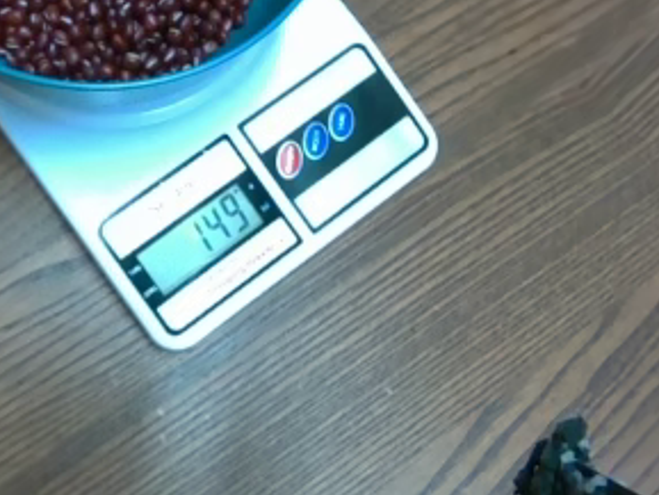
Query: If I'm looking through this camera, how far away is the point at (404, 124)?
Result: 33.1 centimeters
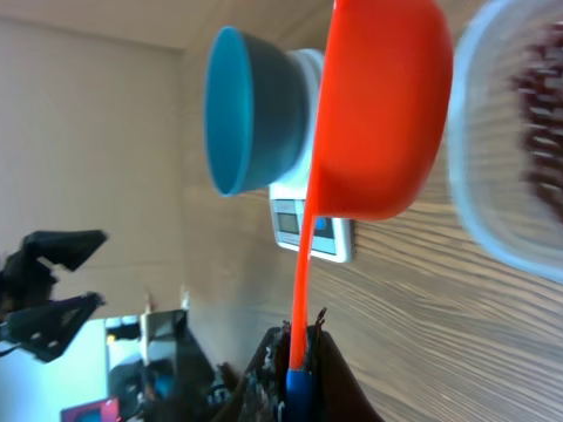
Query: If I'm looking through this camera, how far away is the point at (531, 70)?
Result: 16.4 centimeters
